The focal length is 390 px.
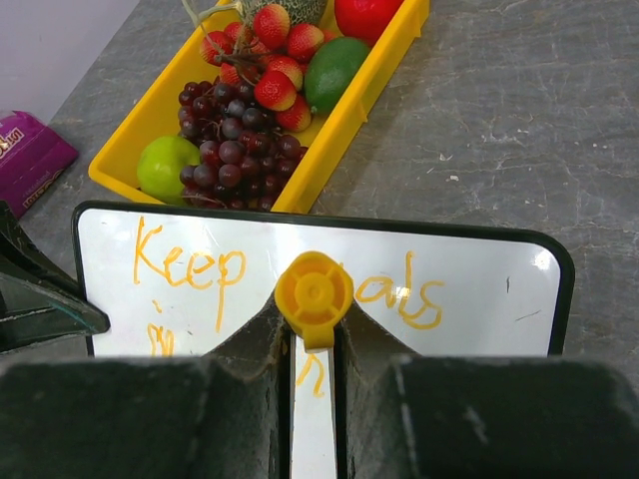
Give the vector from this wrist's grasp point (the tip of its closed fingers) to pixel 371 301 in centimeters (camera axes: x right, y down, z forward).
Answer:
(3.1, 1.4, 5.6)

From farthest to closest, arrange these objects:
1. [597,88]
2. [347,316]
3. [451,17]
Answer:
[451,17]
[597,88]
[347,316]

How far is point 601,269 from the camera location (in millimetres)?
289

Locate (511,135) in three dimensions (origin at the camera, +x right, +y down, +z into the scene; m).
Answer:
(0.179, -0.097, 0.357)

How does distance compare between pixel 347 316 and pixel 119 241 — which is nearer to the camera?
pixel 347 316

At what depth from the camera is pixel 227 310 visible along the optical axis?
236 millimetres

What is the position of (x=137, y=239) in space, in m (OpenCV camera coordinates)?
(-0.115, -0.001, 0.247)

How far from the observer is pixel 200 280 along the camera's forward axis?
0.238 meters

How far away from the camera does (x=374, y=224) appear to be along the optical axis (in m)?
0.197

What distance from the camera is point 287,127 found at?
411mm

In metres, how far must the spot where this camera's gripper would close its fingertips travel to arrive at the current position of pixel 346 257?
0.059

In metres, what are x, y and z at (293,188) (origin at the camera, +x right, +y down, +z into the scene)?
(-0.021, -0.043, 0.326)

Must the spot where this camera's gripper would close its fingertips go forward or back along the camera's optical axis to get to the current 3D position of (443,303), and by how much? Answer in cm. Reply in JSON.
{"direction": "forward", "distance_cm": 4.4}

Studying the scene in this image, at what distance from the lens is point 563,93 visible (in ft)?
1.178

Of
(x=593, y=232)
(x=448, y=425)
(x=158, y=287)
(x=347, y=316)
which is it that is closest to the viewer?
(x=448, y=425)

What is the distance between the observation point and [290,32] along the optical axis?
0.399 metres

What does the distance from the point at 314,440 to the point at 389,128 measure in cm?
29.8

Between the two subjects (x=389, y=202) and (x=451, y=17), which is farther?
(x=451, y=17)

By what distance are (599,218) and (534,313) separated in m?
0.182

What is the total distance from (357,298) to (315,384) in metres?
0.061

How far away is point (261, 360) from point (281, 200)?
0.838 ft

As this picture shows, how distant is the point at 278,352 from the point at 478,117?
364mm

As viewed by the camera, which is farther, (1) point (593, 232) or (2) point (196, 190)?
(2) point (196, 190)

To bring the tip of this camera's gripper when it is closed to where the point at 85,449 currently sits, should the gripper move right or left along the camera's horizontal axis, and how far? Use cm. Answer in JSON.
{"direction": "left", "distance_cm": 1.6}

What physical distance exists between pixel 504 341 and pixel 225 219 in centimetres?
16.0

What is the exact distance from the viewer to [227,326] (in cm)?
23.9

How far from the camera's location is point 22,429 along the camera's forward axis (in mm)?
31
